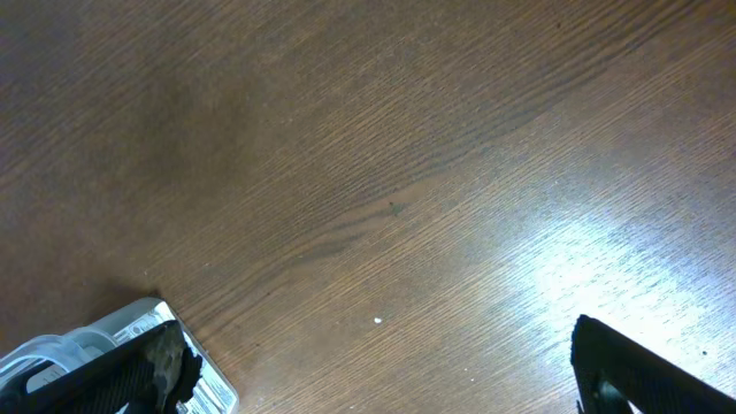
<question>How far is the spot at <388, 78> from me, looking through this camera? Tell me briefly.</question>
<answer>Its depth is about 10.1 in.</answer>
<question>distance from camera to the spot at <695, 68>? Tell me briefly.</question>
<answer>9.9 in.</answer>
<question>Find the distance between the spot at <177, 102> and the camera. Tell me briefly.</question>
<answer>Somewhere near 10.2 in.</answer>
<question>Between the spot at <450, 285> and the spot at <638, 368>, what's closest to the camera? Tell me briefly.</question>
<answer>Looks like the spot at <638, 368>.</answer>
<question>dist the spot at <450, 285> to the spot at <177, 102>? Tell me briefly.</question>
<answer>9.2 in</answer>
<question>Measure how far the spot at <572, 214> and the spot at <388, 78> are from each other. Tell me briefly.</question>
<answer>That's roughly 6.4 in.</answer>
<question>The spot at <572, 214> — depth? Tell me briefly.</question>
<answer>Around 10.5 in.</answer>
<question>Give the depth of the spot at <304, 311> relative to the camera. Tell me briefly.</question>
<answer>It's about 10.9 in away.</answer>
